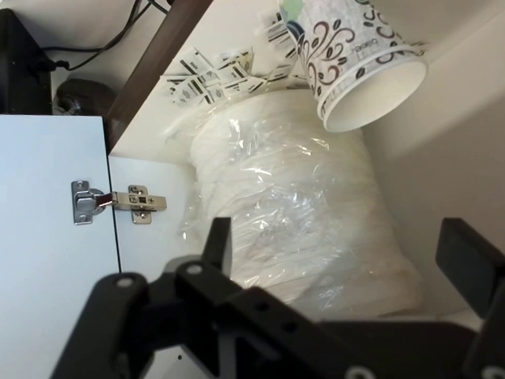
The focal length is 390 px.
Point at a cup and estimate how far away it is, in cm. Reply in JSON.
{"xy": [365, 70], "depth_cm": 26.2}
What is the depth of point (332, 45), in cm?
27.3
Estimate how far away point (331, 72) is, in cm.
27.4
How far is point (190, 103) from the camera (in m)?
0.44
